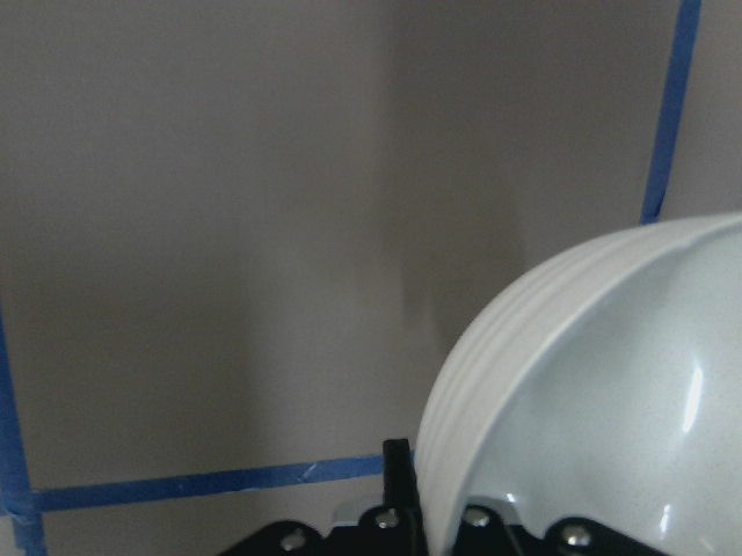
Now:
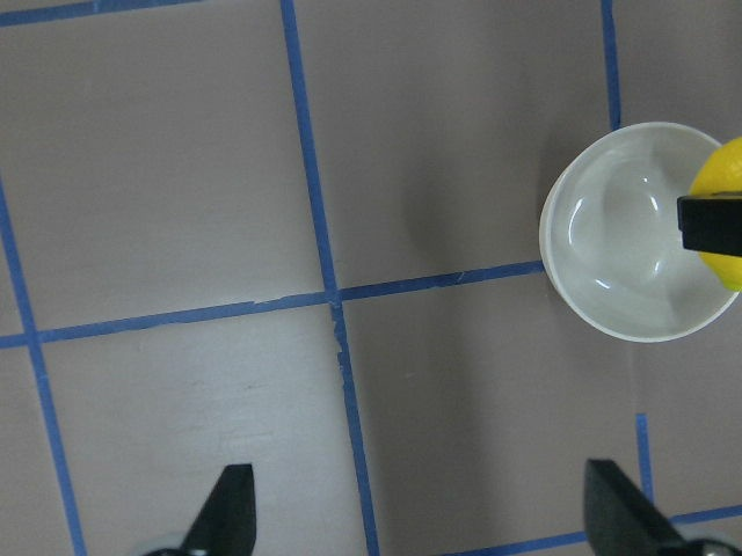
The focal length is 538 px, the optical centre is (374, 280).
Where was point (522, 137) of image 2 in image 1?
[472, 216]
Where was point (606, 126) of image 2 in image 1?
[629, 215]
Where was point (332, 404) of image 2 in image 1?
out of view
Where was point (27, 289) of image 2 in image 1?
out of view
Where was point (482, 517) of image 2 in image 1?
out of view
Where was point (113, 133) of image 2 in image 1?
out of view
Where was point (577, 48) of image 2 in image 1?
[616, 46]
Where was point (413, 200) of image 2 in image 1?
[224, 323]
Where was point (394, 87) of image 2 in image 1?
[200, 60]
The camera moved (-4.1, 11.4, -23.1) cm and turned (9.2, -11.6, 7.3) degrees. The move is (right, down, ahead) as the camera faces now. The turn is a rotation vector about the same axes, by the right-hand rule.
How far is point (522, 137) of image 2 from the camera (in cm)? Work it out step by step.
Match in image 1: (472, 216)
Lens distortion: small
Corrected for the turn = (472, 216) rotated by (-9.2, 11.6, -7.3) degrees = (585, 282)
Disparity in y = 282 - 137 = 145 px
Pixels from centre = 282 - 280 = 2 px
Depth = (focal length * move down - pixels from centre * move ahead) / disparity = (538 * 11.4 - 2 * (-23.1)) / 145 = (6133.2 - (-46.2)) / 145 = 6179.4 / 145 = 42.6 cm
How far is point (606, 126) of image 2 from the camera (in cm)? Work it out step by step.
Match in image 1: (629, 215)
Lens distortion: small
Corrected for the turn = (629, 215) rotated by (-9.2, 11.6, -7.3) degrees = (768, 256)
Disparity in x = 768 - 606 = 162 px
Pixels from centre = 768 - 374 = 394 px
Depth = (focal length * move right - pixels from centre * move ahead) / disparity = (538 * (-4.1) - 394 * (-23.1)) / 162 = (-2205.8 - (-9101.4)) / 162 = 6895.6 / 162 = 42.6 cm
